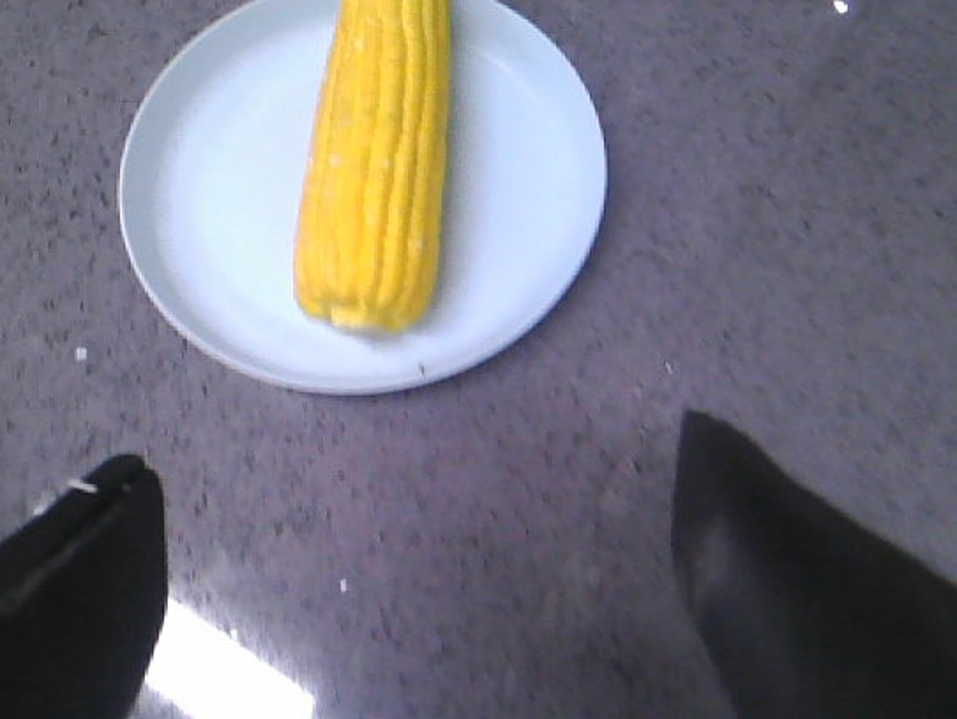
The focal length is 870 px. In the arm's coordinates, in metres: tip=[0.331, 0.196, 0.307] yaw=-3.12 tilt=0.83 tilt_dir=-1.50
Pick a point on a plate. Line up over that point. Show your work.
Plate: at (203, 209)
Going straight down, the gripper lands at: (462, 633)
Gap right in the picture: about -0.096 m
Gap up in the picture: about 0.156 m
Picture right, in the arm's axes = (cos(yaw), sin(yaw)) = (cos(-3.12), sin(-3.12)) = (-1.000, -0.022)
Picture up, in the arm's axes = (-sin(yaw), cos(yaw)) = (0.022, -1.000)
Move = gap right * picture right + gap up * picture up = -0.096 * (-1.000, -0.022) + 0.156 * (0.022, -1.000) = (0.099, -0.154) m
New position = tip + move = (0.331, 0.196) + (0.099, -0.154) = (0.430, 0.042) m
Distance to move = sqrt(0.099^2 + (-0.154)^2) = 0.183 m
Lined up to begin with (within 0.02 m)? 0.183 >= 0.02, so no
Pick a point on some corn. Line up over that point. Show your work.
Corn: at (380, 128)
Going straight down, the gripper lands at: (462, 633)
Gap right in the picture: about -0.021 m
Gap up in the picture: about 0.158 m
Picture right, in the arm's axes = (cos(yaw), sin(yaw)) = (cos(-3.12), sin(-3.12)) = (-1.000, -0.022)
Picture up, in the arm's axes = (-sin(yaw), cos(yaw)) = (0.022, -1.000)
Move = gap right * picture right + gap up * picture up = -0.021 * (-1.000, -0.022) + 0.158 * (0.022, -1.000) = (0.024, -0.158) m
New position = tip + move = (0.331, 0.196) + (0.024, -0.158) = (0.355, 0.038) m
Distance to move = sqrt(0.024^2 + (-0.158)^2) = 0.160 m
Lined up to begin with (within 0.02 m)? 0.160 >= 0.02, so no
